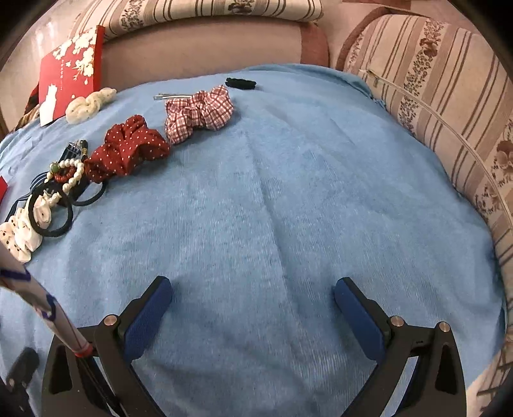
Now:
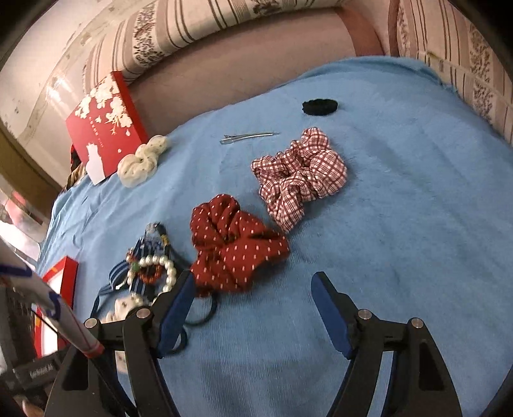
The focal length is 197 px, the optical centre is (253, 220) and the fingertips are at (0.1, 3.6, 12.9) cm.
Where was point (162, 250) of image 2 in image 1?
[80, 157]
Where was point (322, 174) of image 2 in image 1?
[211, 107]
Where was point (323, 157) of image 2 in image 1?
[216, 97]
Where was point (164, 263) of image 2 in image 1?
[77, 165]
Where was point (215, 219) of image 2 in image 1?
[125, 128]
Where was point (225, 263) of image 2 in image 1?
[120, 149]
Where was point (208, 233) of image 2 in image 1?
[116, 136]
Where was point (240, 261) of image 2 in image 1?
[130, 145]
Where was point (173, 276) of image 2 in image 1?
[80, 173]
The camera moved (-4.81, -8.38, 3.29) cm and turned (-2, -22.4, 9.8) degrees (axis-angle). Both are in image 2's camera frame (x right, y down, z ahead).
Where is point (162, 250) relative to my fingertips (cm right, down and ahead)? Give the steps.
In image 1: (80, 157)
Lens distortion: too large to triangulate
Depth ≈ 19.1 cm
Right of the camera ≈ -9.6 cm
Down from the camera ≈ 3.1 cm
From the fingertips = (right, down, depth) - fingertips = (-9.6, 3.1, 19.1) - (0.1, 3.6, 12.9) = (-9.7, -0.5, 6.2) cm
Between the fingers? no
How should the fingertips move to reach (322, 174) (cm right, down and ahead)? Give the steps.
In image 1: (211, 107)
Lens distortion: too large to triangulate
Depth ≈ 14.7 cm
Right of the camera ≈ 5.5 cm
Down from the camera ≈ -3.7 cm
From the fingertips = (right, down, depth) - fingertips = (5.5, -3.7, 14.7) - (0.1, 3.6, 12.9) = (5.4, -7.3, 1.8) cm
Between the fingers? no
